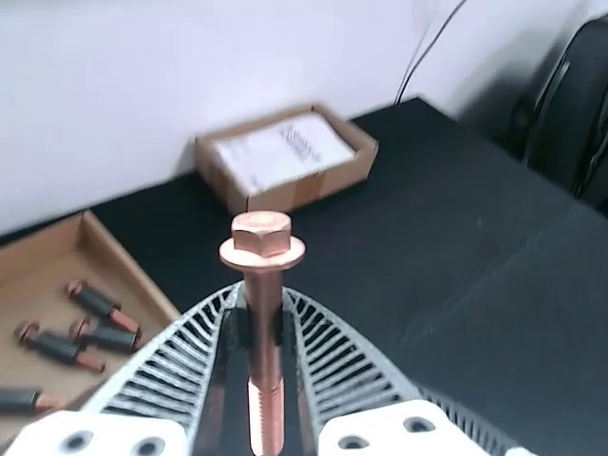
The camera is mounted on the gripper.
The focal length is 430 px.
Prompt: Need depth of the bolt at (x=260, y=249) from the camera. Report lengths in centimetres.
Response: around 11.0 cm

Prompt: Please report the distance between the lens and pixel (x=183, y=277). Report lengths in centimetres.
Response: around 40.1 cm

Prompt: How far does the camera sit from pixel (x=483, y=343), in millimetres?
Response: around 408 mm

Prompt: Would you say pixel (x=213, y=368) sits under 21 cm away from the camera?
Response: yep

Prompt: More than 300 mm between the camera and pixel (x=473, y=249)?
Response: yep

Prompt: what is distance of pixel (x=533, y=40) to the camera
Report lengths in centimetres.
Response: around 74.9 cm

